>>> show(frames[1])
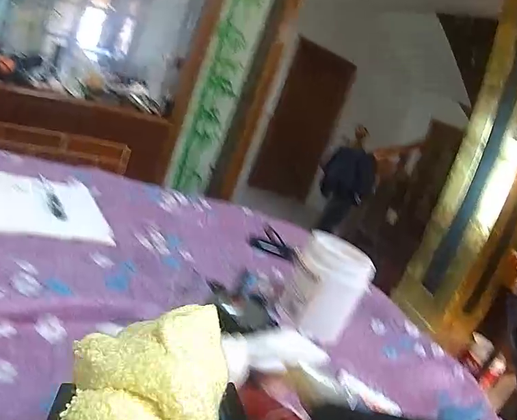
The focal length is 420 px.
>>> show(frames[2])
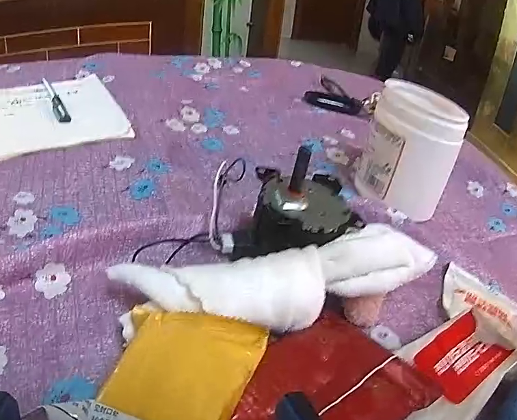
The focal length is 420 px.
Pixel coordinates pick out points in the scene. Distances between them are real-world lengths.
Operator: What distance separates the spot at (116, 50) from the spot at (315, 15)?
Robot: ~3.98m
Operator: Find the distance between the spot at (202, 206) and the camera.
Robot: ~0.32m
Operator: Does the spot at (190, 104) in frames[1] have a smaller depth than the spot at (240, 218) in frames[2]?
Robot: no
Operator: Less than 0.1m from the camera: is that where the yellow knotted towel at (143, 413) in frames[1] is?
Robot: yes
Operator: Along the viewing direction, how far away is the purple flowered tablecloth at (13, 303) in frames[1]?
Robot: ~0.28m
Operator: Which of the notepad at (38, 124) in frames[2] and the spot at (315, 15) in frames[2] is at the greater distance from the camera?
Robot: the spot at (315, 15) in frames[2]
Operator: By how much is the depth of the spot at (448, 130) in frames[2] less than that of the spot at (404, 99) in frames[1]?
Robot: 4.62m
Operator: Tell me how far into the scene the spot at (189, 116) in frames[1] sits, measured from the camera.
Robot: ~1.49m
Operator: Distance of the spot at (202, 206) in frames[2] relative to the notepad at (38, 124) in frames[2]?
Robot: ~0.22m
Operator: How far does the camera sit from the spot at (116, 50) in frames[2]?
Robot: ~1.08m
